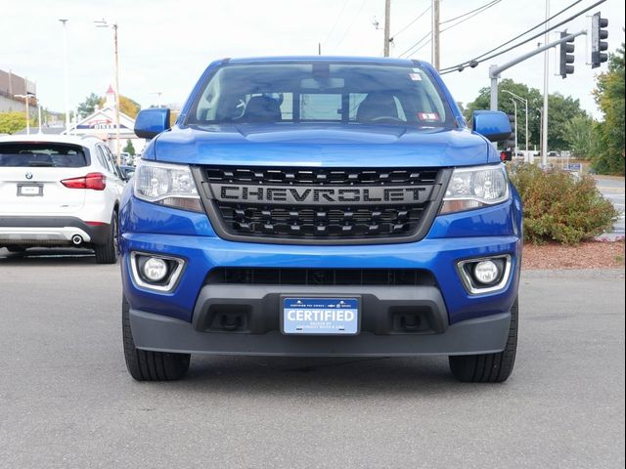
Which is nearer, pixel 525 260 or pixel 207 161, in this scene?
pixel 207 161

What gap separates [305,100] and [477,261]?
1.90m

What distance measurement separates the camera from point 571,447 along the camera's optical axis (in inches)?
171

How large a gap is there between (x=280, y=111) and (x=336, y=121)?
1.19ft

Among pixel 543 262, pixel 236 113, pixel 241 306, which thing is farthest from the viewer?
pixel 543 262

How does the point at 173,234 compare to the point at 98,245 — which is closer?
the point at 173,234

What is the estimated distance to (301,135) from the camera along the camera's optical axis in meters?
5.17

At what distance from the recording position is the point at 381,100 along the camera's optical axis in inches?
252

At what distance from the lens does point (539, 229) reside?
562 inches

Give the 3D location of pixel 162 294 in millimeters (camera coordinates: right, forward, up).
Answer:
(-746, 5008, -299)

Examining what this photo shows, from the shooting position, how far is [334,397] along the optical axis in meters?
5.42

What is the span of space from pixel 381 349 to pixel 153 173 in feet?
4.83

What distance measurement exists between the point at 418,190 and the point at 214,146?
103cm

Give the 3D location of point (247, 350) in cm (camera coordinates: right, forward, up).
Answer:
(-32, 502, -58)

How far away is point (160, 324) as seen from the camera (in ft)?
16.6

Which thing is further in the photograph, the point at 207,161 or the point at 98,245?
the point at 98,245

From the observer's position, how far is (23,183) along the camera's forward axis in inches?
508

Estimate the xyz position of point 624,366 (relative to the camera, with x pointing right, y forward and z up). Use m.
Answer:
(0.43, 1.40, -0.18)

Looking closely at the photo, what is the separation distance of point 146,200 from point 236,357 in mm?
1765

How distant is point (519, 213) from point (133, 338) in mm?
2161

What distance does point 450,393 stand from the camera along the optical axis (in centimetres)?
550

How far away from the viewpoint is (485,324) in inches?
199

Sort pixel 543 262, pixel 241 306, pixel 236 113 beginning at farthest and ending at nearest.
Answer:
pixel 543 262, pixel 236 113, pixel 241 306
